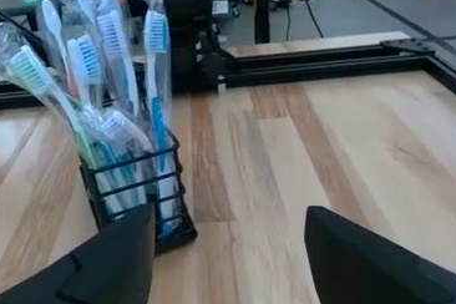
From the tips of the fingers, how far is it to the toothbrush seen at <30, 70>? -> 19.9 cm
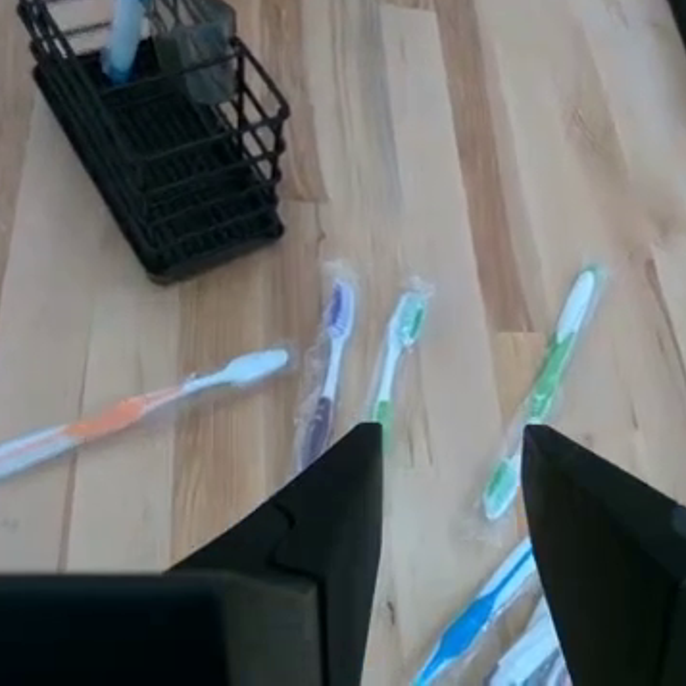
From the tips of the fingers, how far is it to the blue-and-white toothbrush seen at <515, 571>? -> 22.9 cm
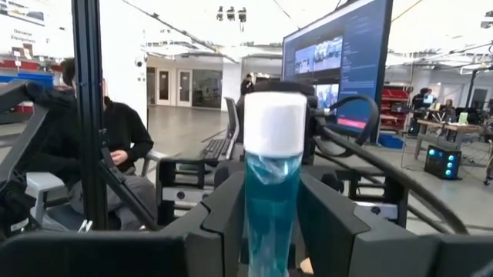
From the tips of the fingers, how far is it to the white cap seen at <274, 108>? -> 3.9 cm
